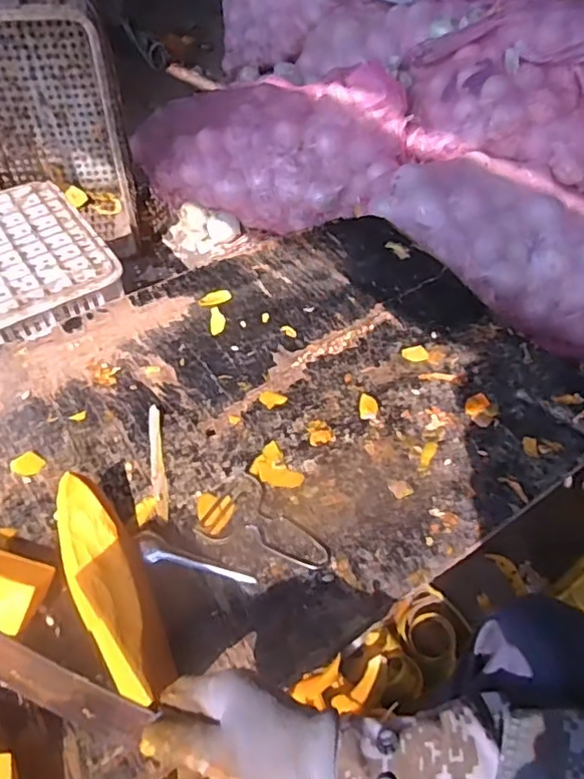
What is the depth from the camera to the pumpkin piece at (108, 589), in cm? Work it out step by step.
Edges: (70, 471), (150, 706)
Physical size across the view: about 25.3 cm
Size in pixels = sqrt((150 - 70)^2 + (706 - 471)^2) = 248 px
Focal length: about 580 px
Distance from the camera = focal length * physical size / size in pixels = 580 * 25.3 / 248 = 59.2 cm
